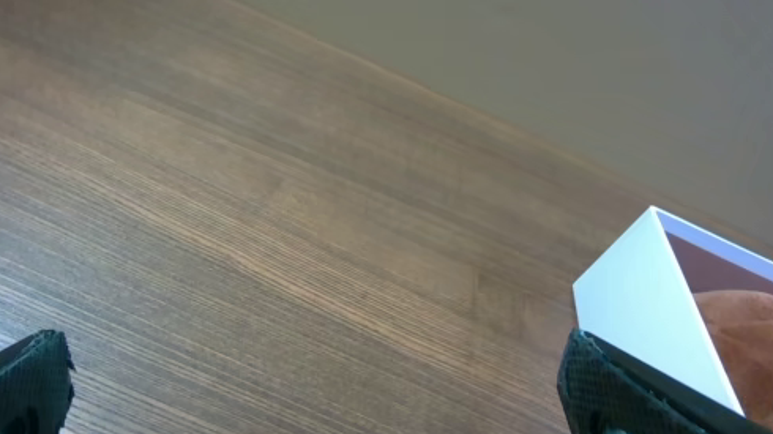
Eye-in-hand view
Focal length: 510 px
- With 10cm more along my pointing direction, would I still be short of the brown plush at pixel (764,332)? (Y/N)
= Y
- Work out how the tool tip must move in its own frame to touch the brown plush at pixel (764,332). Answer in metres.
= 0.270 to the right / 0.148 down / 0.163 forward
